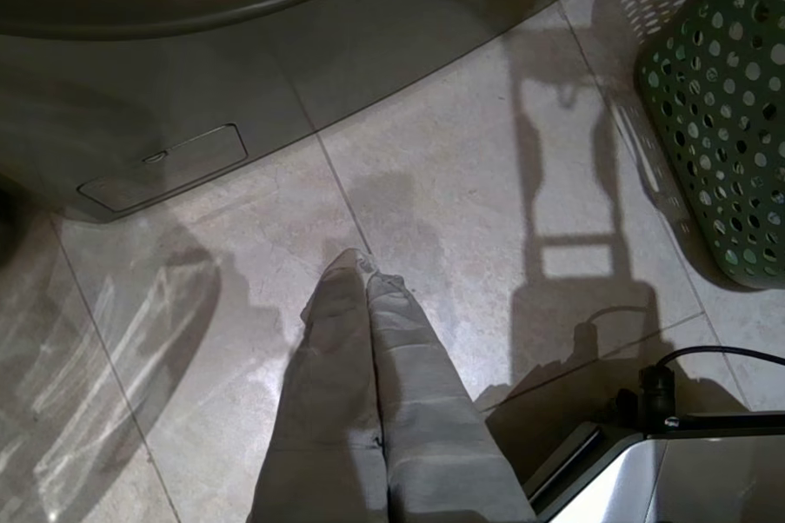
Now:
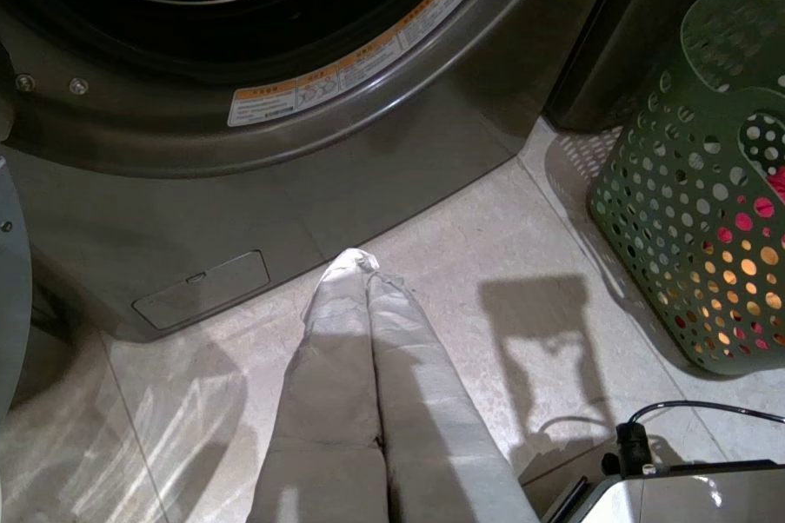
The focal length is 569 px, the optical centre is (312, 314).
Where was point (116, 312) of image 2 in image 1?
[59, 195]
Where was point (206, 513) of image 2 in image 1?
[177, 414]
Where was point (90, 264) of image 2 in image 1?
[12, 147]
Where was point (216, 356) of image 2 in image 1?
[185, 242]
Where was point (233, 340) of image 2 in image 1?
[204, 223]
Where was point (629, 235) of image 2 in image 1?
[683, 119]
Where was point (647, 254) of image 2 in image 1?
[699, 146]
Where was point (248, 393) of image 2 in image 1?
[222, 285]
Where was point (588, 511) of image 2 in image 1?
[600, 470]
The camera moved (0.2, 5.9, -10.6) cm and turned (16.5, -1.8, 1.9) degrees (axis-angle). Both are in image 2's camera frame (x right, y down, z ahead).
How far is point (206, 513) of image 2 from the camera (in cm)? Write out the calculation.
Match in image 1: (177, 414)
Lens distortion: small
With the camera's turn undone = (177, 414) rotated by (-16.5, 1.8, -1.9) degrees = (190, 601)
Parallax in y = 601 − 513 = 88 px
Pixels from centre = 601 − 314 = 287 px
Depth = (focal length × move down − pixels from centre × move ahead) / parallax = (569 × 5.9 − 287 × (-10.6)) / 88 = (3357.1 − (-3042.2)) / 88 = 6399.3 / 88 = 72.7 cm
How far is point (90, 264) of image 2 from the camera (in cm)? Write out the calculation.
Match in image 1: (12, 147)
Lens distortion: small
With the camera's turn undone = (12, 147) rotated by (-16.5, 1.8, -1.9) degrees = (43, 326)
Parallax in y = 326 − 264 = 62 px
Pixels from centre = 326 − 314 = 12 px
Depth = (focal length × move down − pixels from centre × move ahead) / parallax = (569 × 5.9 − 12 × (-10.6)) / 62 = (3357.1 − (-127.2)) / 62 = 3484.3 / 62 = 56.2 cm
